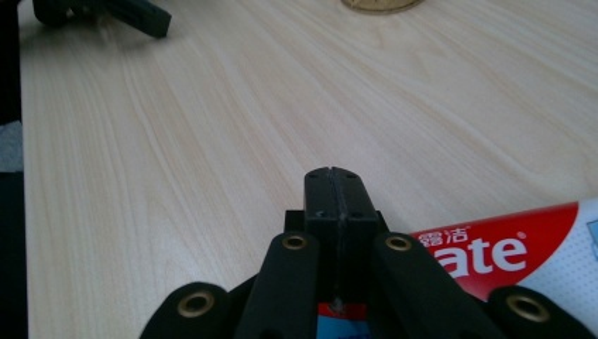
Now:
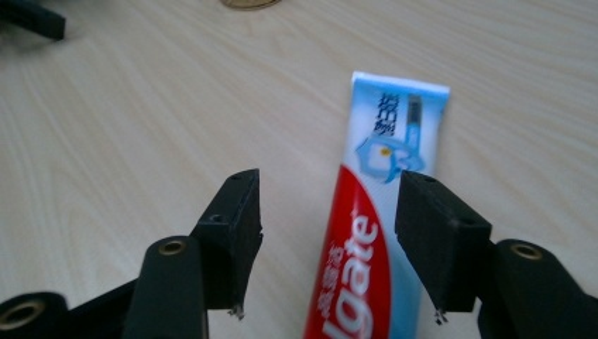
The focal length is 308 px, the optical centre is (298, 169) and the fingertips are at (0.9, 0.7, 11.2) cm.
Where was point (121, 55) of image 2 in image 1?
[226, 61]
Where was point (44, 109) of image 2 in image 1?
[142, 117]
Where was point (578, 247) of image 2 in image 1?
out of view
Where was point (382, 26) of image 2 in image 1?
[574, 46]
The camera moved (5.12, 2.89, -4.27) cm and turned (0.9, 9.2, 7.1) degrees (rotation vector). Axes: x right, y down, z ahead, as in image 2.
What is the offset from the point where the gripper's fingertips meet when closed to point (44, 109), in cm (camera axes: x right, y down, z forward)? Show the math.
Match in image 1: (142, 117)
Lens distortion: small
Without the rotation = (142, 117) rotated by (-0.9, -9.2, -7.1) degrees = (69, 142)
Shift in y = 142 - 109 = 33 px
Pixels from centre = 142 - 169 = -27 px
Depth = (focal length × move down - pixels from centre × move ahead) / shift = (308 × 2.89 - (-27) × (-4.27)) / 33 = (890.12 - 115.29) / 33 = 774.83 / 33 = 23.5 cm
Right of the camera ≈ -19.6 cm
Down from the camera ≈ -4.6 cm
From the fingertips = (right, down, depth) - fingertips = (-19.6, -4.6, 23.5) - (0.9, 0.7, 11.2) = (-20.5, -5.3, 12.3) cm
Is that point where the fingertips would close? no
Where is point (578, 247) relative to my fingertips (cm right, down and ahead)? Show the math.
Match in image 1: out of view, so can't triangulate
Estimated depth ≈ 13.7 cm
Right of the camera = (x - centre x) × depth / focal length = (578 - 298) × 13.7 / 308 = 12.5 cm
Down from the camera = (y - centre y) × depth / focal length = (247 - 169) × 13.7 / 308 = 3.5 cm
From the fingertips = (right, down, depth) - fingertips = (12.5, 3.5, 13.7) - (0.9, 0.7, 11.2) = (11.6, 2.8, 2.5) cm
Is that point where the fingertips would close? no
